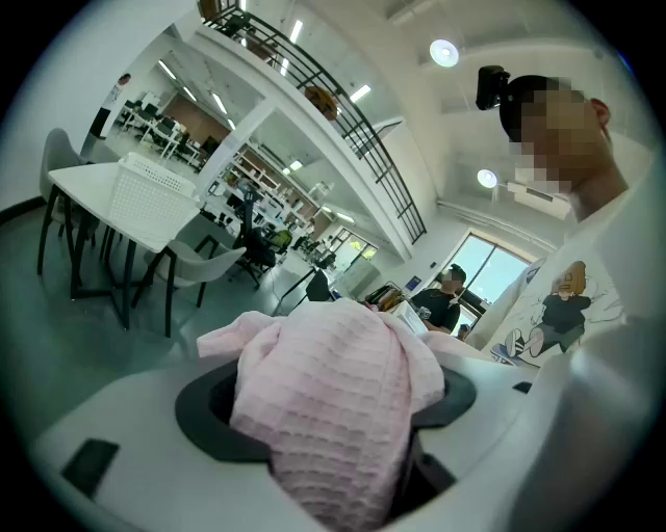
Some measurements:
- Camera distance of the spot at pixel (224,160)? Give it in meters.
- 2.007 meters.
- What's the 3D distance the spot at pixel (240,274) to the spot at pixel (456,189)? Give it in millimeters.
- 6636 millimeters.
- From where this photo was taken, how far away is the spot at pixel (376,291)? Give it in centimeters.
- 471.7 centimeters.
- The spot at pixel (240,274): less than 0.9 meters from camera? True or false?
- False.
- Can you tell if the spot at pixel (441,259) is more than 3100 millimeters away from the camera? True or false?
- True.
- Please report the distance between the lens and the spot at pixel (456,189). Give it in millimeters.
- 4245 millimeters.
